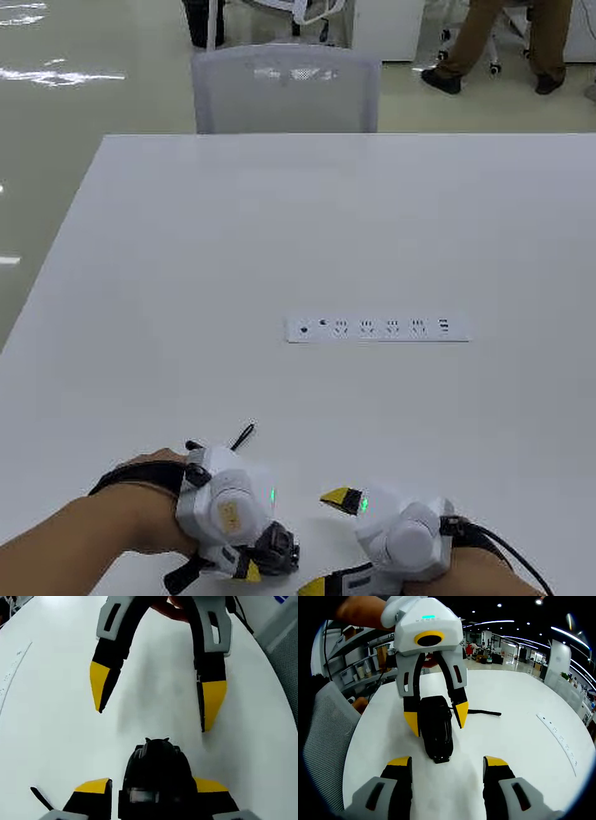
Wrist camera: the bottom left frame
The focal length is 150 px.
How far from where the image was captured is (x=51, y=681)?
214 millimetres

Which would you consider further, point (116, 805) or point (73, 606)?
point (73, 606)

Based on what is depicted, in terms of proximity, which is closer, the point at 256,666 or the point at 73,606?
the point at 256,666

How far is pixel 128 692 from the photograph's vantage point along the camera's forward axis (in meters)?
0.195

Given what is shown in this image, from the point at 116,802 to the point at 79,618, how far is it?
410 mm

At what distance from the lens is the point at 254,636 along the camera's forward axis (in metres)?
0.265

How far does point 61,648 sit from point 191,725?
0.287 metres

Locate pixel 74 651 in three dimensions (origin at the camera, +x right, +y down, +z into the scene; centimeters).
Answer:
(-14.4, -10.8, 24.3)

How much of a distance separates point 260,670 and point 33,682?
428 mm

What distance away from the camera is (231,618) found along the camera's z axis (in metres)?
0.298

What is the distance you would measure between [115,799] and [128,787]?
0.278ft

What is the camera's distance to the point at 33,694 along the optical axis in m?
0.204

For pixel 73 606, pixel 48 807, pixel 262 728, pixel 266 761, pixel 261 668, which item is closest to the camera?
pixel 48 807

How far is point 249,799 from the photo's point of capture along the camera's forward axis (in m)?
0.124

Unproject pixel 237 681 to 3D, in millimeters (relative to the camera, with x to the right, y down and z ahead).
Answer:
(139, -43, 201)

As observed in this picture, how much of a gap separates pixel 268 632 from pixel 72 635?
1.457 feet

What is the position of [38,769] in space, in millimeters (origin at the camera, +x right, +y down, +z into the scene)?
(-152, 81, 148)

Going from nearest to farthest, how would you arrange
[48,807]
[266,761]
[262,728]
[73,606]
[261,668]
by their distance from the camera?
[48,807] < [266,761] < [262,728] < [261,668] < [73,606]

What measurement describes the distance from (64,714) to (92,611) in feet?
1.001

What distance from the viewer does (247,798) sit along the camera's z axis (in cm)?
12.5

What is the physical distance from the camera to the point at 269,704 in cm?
18.1

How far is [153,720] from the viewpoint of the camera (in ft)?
0.579

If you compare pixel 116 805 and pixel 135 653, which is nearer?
pixel 116 805
